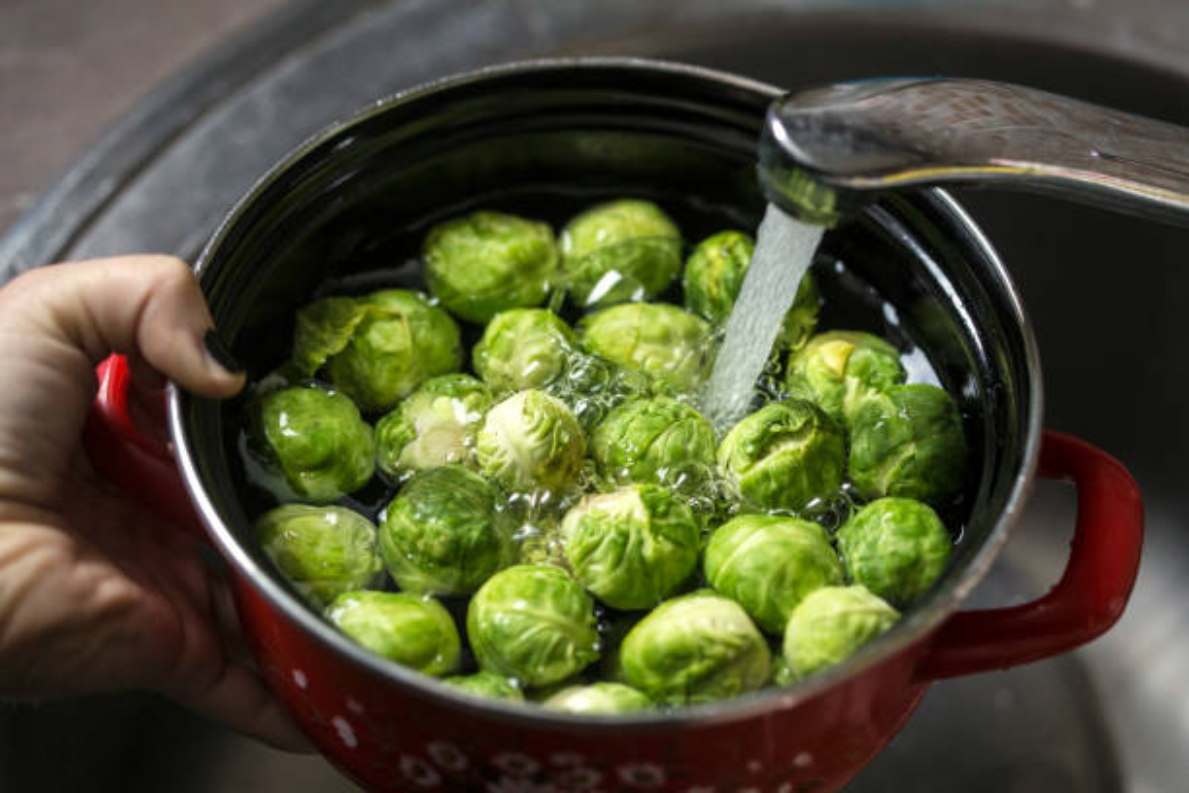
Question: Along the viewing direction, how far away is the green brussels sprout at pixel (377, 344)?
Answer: 43.8 cm

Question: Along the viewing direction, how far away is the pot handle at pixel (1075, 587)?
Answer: 39.4 cm

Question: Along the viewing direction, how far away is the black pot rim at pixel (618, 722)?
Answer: 33.9 cm

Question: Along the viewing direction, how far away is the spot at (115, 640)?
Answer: 43.8 cm

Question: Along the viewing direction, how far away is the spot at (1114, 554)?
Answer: 39.3 cm

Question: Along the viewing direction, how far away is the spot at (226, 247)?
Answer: 40.9 cm

